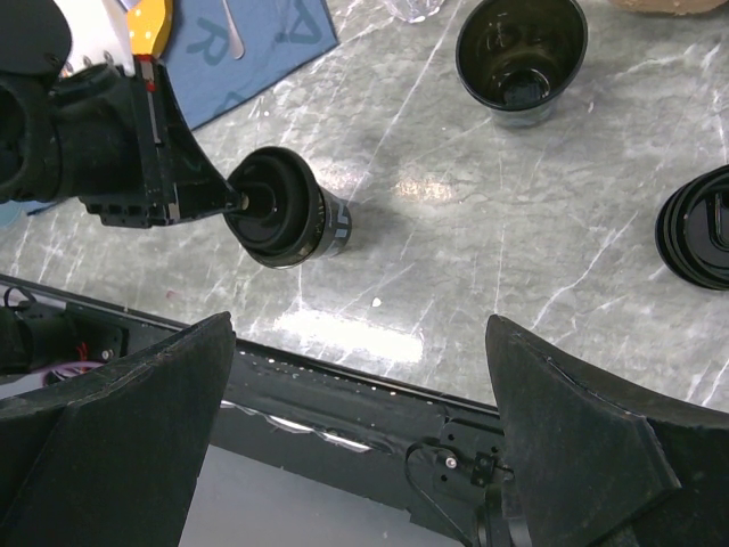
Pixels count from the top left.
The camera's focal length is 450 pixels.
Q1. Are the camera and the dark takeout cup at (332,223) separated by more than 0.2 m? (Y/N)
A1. Y.

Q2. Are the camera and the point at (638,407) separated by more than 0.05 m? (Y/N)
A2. Y.

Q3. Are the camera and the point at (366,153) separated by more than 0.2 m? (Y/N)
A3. Y.

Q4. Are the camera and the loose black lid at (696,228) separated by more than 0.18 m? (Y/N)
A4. Y.

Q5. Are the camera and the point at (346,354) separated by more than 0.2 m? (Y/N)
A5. Y.

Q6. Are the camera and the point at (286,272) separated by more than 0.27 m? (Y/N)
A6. Y.

